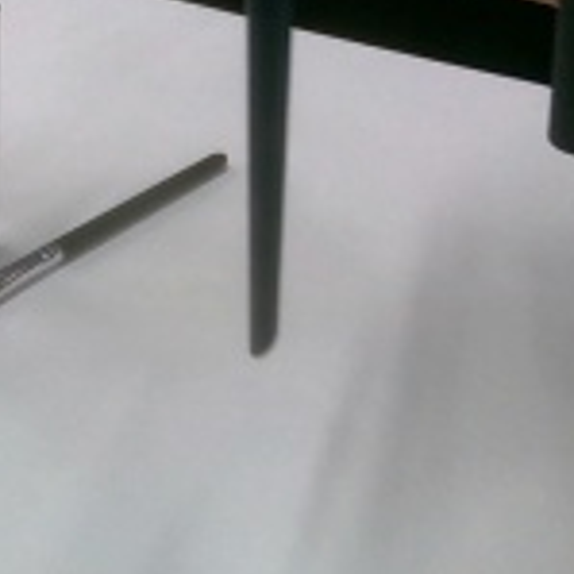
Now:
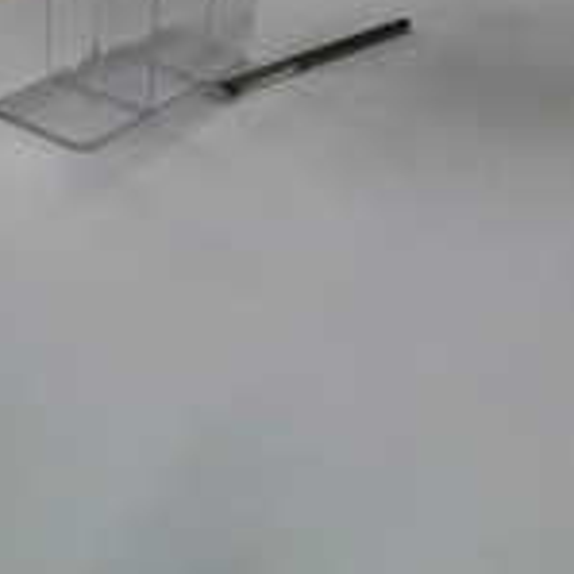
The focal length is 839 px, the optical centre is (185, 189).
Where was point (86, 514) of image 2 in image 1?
out of view
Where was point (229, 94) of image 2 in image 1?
out of view
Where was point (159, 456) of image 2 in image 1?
out of view
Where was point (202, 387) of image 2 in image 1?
out of view
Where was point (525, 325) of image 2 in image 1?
out of view
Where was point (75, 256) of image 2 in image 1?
out of view
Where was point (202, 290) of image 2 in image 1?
out of view
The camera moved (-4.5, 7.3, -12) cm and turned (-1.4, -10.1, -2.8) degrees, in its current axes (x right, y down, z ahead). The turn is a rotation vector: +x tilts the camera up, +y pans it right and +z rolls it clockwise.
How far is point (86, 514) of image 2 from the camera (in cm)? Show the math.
In image 1: out of view, so can't triangulate
Depth by eye ~ 19.3 cm
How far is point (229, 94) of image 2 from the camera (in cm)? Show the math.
In image 1: out of view, so can't triangulate
Depth by eye ~ 38.0 cm
